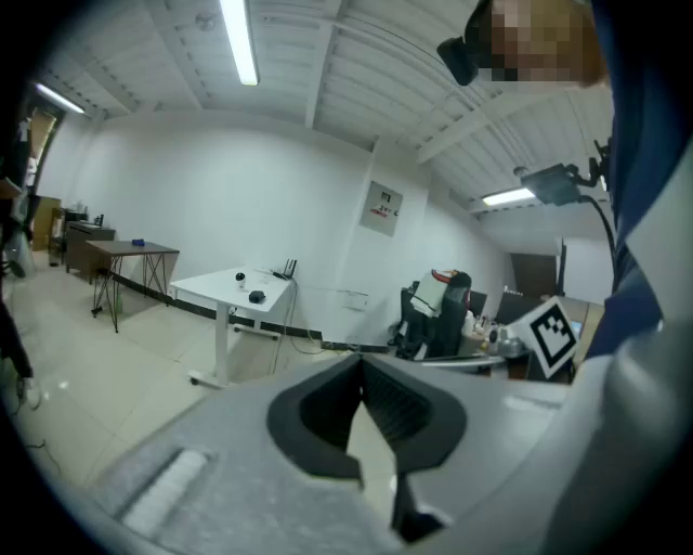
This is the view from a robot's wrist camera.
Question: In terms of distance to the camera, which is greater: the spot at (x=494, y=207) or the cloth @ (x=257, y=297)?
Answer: The spot at (x=494, y=207).

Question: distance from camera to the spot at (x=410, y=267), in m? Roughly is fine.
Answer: Approximately 2.07 meters.

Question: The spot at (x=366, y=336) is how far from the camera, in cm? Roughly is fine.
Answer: Approximately 198 centimeters.

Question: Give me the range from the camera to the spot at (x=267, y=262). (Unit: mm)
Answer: Approximately 1757 millimeters.

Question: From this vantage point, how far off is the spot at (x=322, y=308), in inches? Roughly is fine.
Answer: Approximately 78 inches.

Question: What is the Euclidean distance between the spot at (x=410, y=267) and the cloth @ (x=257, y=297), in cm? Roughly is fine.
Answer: Approximately 181 centimeters.

